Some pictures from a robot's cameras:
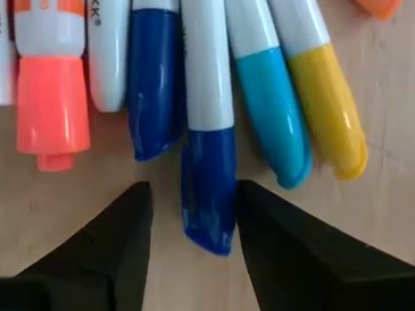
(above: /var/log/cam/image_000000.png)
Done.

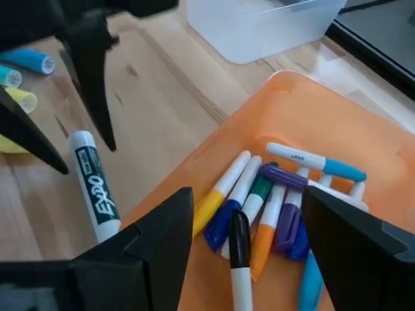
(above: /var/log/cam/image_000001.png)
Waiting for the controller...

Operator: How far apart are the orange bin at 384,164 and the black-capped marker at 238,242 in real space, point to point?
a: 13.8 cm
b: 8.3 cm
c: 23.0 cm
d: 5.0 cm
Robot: a: 13.8 cm
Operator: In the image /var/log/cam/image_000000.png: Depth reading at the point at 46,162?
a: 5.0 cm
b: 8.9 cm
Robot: b: 8.9 cm
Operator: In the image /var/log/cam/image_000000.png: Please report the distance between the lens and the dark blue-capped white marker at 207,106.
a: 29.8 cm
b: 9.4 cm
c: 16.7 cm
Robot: b: 9.4 cm
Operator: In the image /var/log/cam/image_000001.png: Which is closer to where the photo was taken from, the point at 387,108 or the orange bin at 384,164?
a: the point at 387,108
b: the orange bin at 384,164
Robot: b: the orange bin at 384,164
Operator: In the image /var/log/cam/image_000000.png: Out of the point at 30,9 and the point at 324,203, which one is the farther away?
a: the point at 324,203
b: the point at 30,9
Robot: a: the point at 324,203
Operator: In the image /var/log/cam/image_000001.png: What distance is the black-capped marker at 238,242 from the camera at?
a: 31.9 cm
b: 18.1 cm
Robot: b: 18.1 cm
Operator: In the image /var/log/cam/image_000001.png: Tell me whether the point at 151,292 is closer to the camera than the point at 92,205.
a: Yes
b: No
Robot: a: Yes
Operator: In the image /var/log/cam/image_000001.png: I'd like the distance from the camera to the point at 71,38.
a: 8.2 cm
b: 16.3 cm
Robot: b: 16.3 cm
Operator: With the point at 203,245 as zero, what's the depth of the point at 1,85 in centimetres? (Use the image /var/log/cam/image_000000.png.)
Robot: -2.3 cm.
